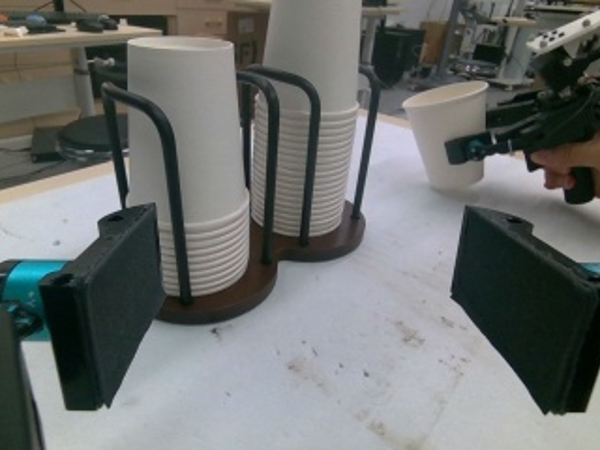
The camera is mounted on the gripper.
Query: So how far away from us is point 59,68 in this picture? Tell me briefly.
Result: It's 75.0 in away.
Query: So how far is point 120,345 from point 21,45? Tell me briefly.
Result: Looks like 57.0 in.
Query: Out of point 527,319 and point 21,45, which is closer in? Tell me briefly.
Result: Point 527,319, I think.
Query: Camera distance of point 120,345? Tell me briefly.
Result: It's 3.0 in away.
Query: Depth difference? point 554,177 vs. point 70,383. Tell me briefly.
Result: 13.2 in more distance.
